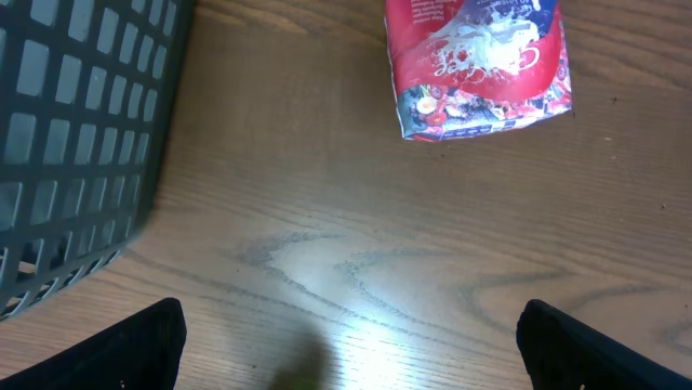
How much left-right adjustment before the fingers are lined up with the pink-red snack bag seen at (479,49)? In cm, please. right by 9.8cm
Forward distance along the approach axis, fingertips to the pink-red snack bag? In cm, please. about 21.2cm
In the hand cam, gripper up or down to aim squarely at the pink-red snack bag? up
